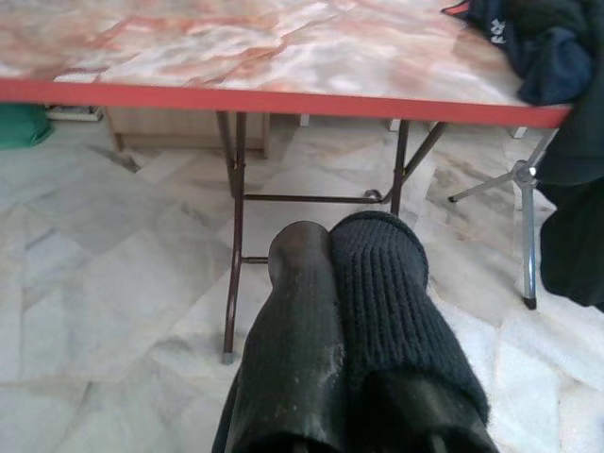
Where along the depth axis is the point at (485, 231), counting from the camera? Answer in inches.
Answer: 48.1in
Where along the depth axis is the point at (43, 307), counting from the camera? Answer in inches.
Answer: 36.3in
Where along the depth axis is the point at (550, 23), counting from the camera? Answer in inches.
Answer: 12.7in
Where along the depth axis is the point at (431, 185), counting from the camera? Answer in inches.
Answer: 53.8in
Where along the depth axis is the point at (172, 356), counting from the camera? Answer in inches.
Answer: 33.8in
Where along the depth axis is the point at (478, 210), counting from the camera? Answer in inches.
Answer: 50.9in
